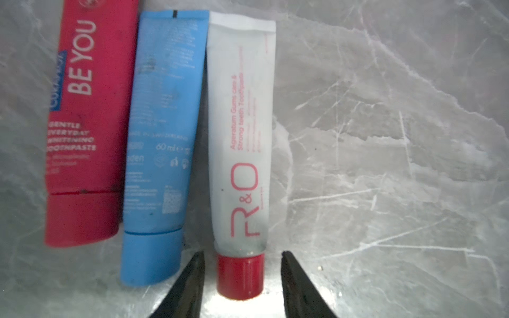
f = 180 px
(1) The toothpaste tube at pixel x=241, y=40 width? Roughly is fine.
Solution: approx. 4 centimetres
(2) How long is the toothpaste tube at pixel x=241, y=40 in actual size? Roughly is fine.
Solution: approx. 16 centimetres
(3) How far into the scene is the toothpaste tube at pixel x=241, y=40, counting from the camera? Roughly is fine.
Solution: approx. 11 centimetres
